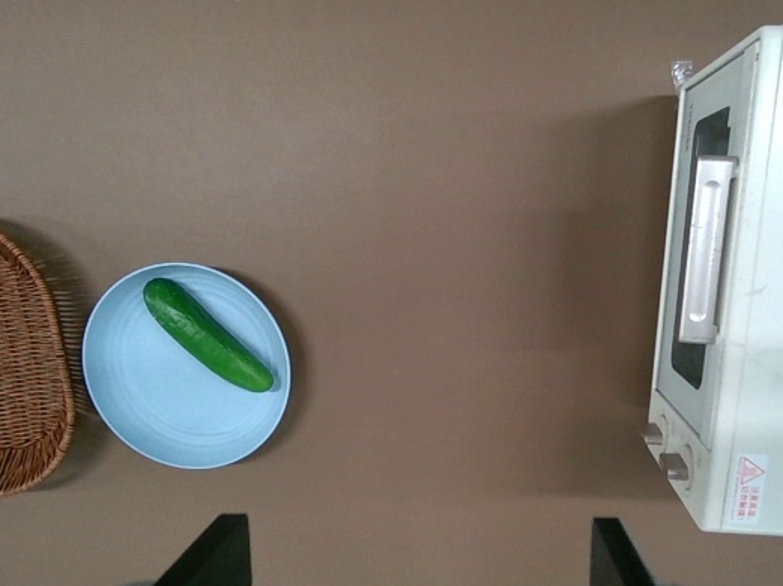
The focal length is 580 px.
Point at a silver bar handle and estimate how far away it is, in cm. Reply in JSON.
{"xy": [713, 169], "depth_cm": 40.1}
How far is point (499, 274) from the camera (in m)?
0.608
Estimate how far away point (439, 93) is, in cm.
57.9
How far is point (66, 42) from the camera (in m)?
0.582
